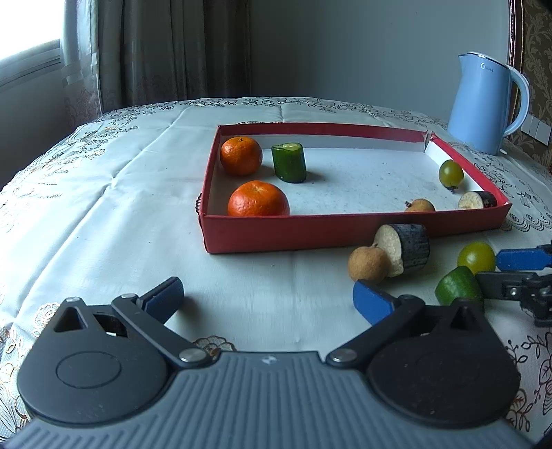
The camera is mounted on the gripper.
1. Which of the point at (301, 71) and the point at (236, 279) is at the greater distance from the camera? Reply in plain English.
My answer is the point at (301, 71).
2. Which is nearer to the camera, would you say: the point at (386, 221) or the point at (456, 136)? Reply in plain English.
Going with the point at (386, 221).
3. Relative to the camera, is the point at (266, 258) nearer than the point at (457, 187)? Answer yes or no.
Yes
4. Give me the direct distance from the point at (236, 279) to the point at (301, 71). Reply in plain English.
I get 1.218 m.
5. In the actual world, the point at (266, 258) is how far from the point at (457, 187)? Reply in plain English.
They're about 0.254 m apart.
